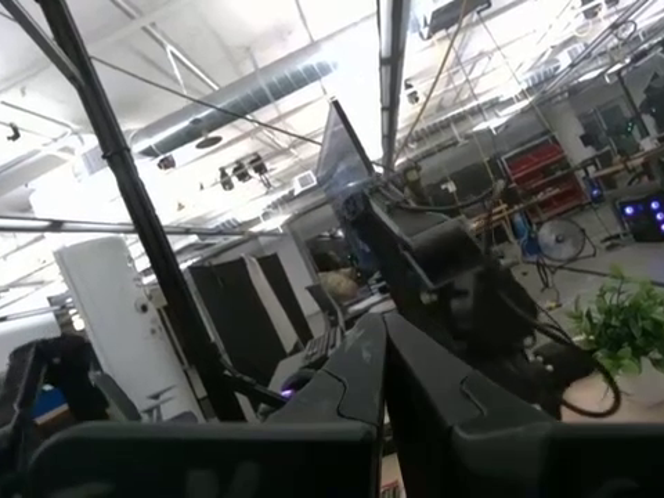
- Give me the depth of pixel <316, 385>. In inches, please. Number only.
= 2.7
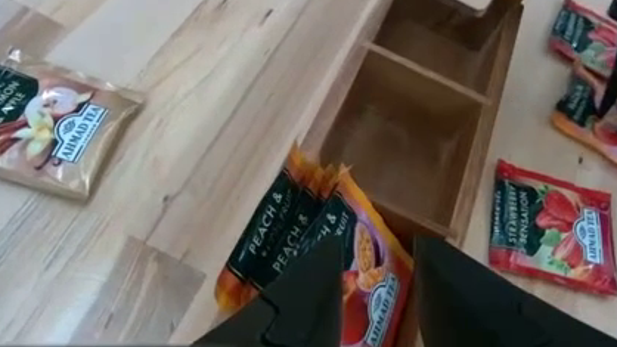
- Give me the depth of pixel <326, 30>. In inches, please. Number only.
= 11.8
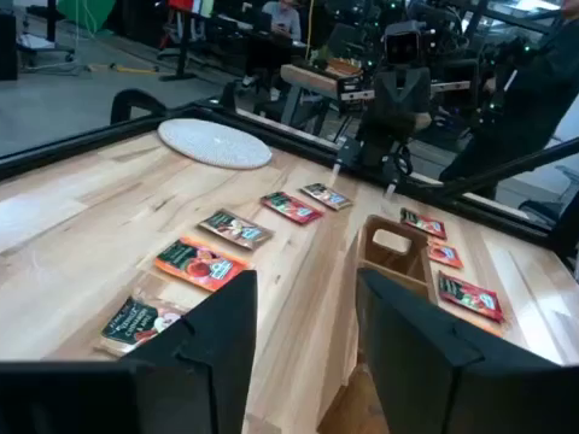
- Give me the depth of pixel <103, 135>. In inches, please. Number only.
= 21.4
